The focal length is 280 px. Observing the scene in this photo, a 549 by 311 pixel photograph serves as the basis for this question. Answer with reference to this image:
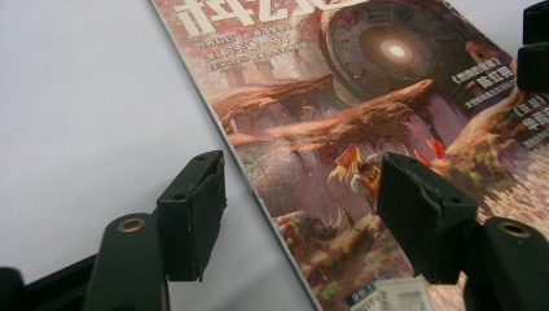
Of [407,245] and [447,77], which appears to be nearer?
[407,245]

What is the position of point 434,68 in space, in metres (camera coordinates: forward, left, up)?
(0.172, -0.099, 0.054)

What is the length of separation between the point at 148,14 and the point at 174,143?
0.318 ft

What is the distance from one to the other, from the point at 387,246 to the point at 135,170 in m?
0.106

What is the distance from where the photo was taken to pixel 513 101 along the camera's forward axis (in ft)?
0.539

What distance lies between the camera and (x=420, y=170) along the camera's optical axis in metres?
0.083

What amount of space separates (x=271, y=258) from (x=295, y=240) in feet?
0.040

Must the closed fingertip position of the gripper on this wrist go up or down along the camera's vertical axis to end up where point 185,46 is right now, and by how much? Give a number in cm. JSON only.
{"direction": "up", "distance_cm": 6.8}

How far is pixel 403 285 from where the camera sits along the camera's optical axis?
107 mm

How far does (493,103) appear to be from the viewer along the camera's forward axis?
16.3cm

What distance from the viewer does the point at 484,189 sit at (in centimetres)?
13.5

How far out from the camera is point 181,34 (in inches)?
6.23

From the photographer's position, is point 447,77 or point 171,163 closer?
point 171,163

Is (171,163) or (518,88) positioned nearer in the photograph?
(171,163)

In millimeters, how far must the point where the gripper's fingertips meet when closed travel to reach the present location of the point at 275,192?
14

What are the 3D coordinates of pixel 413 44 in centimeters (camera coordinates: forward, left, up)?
(18.1, -9.0, 7.2)

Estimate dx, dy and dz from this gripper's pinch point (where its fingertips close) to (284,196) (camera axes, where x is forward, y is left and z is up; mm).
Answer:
(7, 6, -10)

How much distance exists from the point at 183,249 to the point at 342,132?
98 mm

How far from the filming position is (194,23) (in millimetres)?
164

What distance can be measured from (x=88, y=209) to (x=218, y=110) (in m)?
0.067

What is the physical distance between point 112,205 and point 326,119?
10.3cm

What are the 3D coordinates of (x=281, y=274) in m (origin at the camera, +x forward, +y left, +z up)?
(0.104, -0.003, -0.044)

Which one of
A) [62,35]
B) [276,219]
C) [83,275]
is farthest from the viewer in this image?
[62,35]

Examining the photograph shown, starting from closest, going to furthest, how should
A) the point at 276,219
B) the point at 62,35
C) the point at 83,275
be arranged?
1. the point at 83,275
2. the point at 276,219
3. the point at 62,35

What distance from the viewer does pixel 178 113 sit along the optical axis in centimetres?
13.4

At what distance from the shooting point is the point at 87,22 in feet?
0.519

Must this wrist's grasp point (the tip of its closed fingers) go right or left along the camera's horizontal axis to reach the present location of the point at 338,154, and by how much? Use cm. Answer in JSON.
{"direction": "right", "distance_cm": 2.1}
